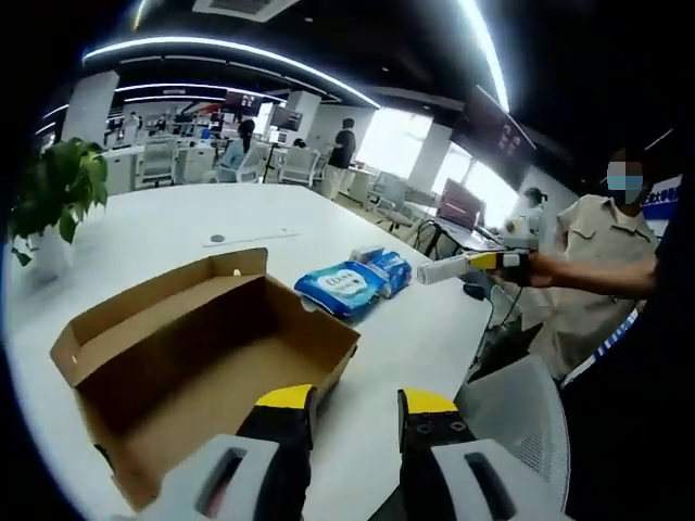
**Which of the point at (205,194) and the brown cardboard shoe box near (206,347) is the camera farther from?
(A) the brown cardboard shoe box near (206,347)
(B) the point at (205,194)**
(B)

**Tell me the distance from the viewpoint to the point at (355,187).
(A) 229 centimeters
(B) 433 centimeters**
(B)

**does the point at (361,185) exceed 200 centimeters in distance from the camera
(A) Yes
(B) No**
(A)

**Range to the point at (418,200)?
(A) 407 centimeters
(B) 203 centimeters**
(A)

